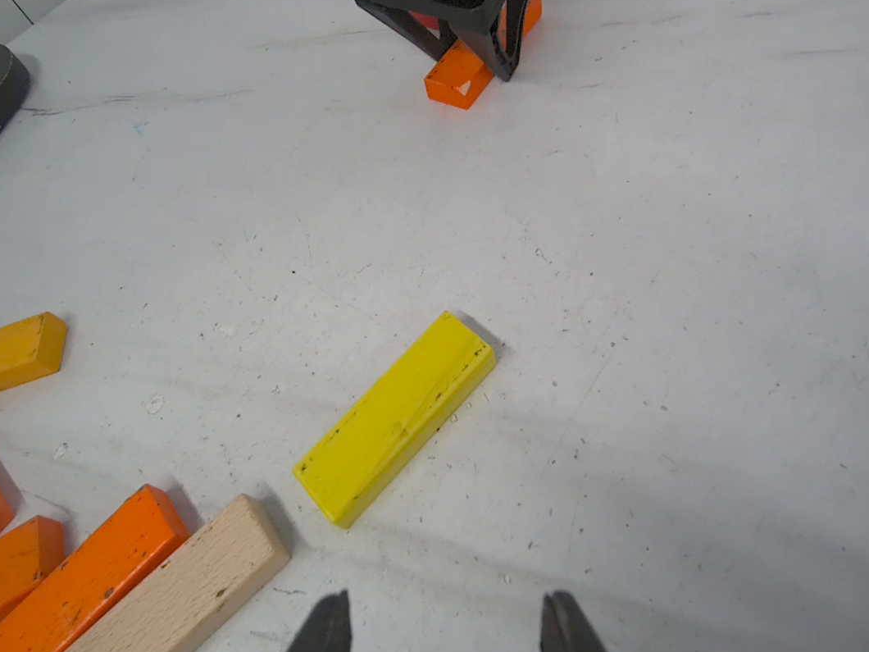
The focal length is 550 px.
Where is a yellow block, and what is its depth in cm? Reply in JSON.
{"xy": [413, 399], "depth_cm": 22.3}
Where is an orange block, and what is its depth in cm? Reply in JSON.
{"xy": [140, 536], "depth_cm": 21.9}
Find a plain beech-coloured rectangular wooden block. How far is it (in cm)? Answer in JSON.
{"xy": [233, 557], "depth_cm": 20.7}
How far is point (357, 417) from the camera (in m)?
0.225
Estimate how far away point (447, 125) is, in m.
0.319
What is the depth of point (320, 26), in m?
0.403
